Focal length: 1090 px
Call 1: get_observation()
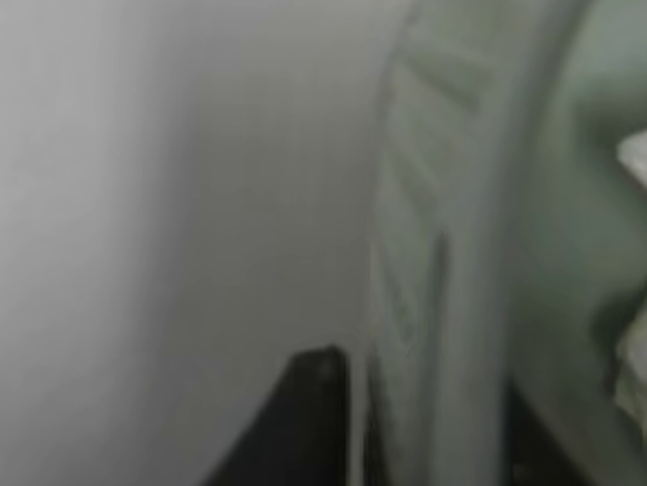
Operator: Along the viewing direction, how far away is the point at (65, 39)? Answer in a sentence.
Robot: The depth is 11.7 centimeters.
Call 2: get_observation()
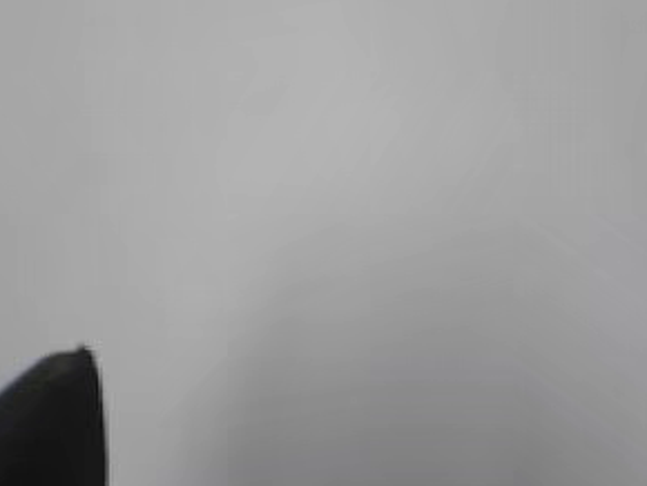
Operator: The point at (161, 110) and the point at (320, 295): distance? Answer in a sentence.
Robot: I'd say 6.5 centimeters.
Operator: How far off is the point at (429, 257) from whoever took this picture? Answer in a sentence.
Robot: It's roughly 29.1 centimeters from the lens.
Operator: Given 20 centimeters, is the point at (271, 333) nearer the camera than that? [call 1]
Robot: Yes
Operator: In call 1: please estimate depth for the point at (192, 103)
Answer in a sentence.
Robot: That's 12.1 centimeters.
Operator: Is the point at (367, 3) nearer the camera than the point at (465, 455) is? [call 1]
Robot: No
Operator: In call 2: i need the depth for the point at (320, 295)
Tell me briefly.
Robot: Roughly 29.1 centimeters.
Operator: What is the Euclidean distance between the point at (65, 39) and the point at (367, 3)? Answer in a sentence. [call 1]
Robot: The distance is about 3.3 centimeters.
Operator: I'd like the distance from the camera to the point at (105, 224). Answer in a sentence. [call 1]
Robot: That's 12.4 centimeters.
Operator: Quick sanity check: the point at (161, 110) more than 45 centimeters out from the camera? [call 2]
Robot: No
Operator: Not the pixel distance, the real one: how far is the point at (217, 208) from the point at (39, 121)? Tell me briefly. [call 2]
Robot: Around 5.2 centimeters.
